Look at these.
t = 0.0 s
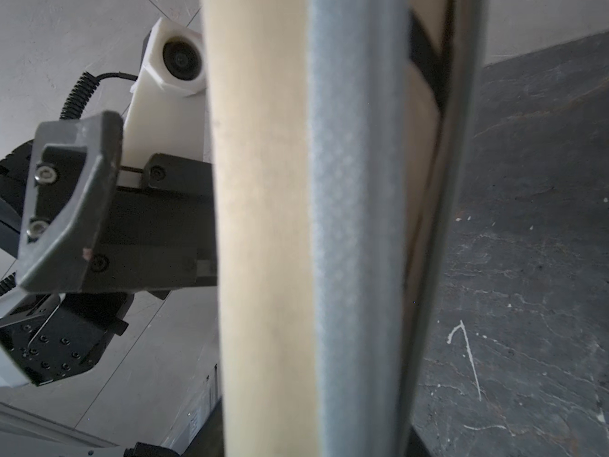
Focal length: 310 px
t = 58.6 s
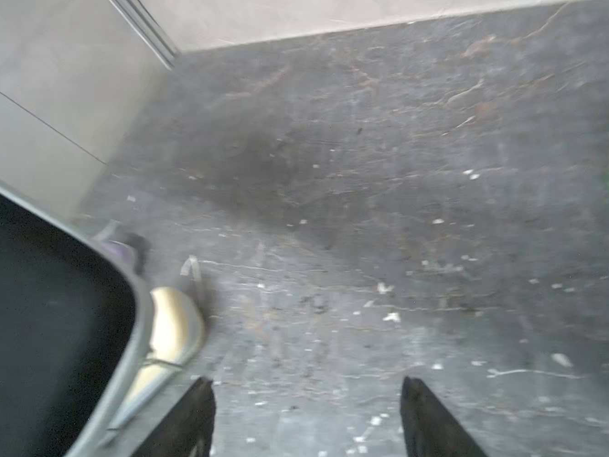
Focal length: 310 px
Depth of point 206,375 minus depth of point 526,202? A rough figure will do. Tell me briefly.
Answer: By about 66 mm.
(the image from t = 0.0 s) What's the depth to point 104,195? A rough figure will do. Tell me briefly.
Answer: 109 mm or so.
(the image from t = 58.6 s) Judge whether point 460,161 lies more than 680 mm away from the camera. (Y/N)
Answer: N.
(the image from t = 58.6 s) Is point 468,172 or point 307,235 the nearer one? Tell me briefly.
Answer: Going with point 468,172.
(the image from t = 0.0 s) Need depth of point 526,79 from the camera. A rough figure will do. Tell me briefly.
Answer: Approximately 411 mm.
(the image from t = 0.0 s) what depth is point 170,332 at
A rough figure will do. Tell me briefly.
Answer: About 667 mm.
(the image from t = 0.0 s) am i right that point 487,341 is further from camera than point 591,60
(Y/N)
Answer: N.
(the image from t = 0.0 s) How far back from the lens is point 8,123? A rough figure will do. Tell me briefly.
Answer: Roughly 517 mm from the viewpoint.
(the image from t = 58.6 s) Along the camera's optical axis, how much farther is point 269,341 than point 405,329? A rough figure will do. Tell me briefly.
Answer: Point 269,341 is 49 mm farther back.
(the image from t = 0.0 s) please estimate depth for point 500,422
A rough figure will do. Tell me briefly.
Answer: I'd say 239 mm.
